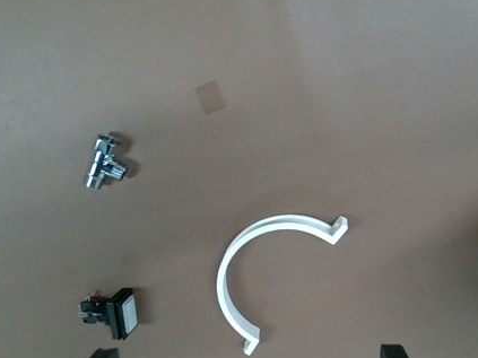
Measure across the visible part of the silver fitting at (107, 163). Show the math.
True span ≈ 3.4 cm
Endpoints: (94, 160), (127, 169)
Span in the image = √((127 − 94)² + (169 − 160)²) = 34 px
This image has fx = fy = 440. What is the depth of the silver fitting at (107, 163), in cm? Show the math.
Distance = focal length × true span ÷ span in the image = 440 × 3.4 ÷ 34 = 44.0 cm
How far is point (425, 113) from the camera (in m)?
0.449
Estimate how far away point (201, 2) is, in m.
0.421
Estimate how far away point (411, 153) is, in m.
0.461
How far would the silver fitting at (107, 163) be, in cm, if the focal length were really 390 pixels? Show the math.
Distance = focal length × true span ÷ span in the image = 390 × 3.4 ÷ 34 = 39.0 cm
